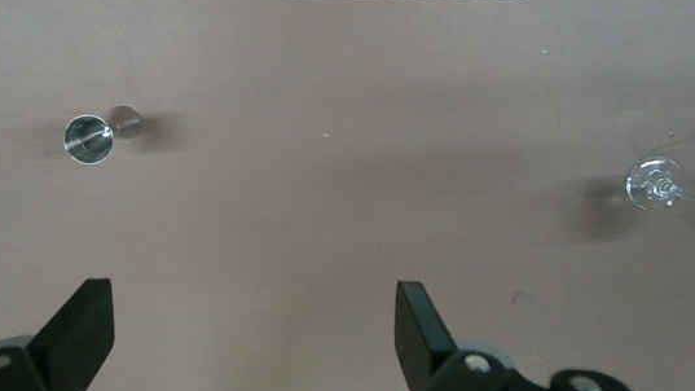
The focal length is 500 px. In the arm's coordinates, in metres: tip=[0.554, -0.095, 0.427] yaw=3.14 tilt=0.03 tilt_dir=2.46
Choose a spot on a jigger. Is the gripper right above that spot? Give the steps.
Jigger: pixel (92, 134)
Spot straight below the gripper: (268, 137)
Error right in the image ≈ -0.170 m
Error up in the image ≈ 0.021 m
Image right, in the arm's axes = (cos(yaw), sin(yaw)) = (cos(3.14), sin(3.14)) = (-1.000, 0.002)
Image up, in the arm's axes = (-sin(yaw), cos(yaw)) = (-0.002, -1.000)
Move = error right × image right + error up × image up = -0.170 × (-1.000, 0.002) + 0.021 × (-0.002, -1.000) = (0.170, -0.021) m
Goal = tip + move = (0.554, -0.095) + (0.170, -0.021) = (0.724, -0.116) m
Distance to move = √(0.170² + (-0.021)²) = 0.171 m
Lined up (within 0.02 m)? 0.171 ≥ 0.02, so no
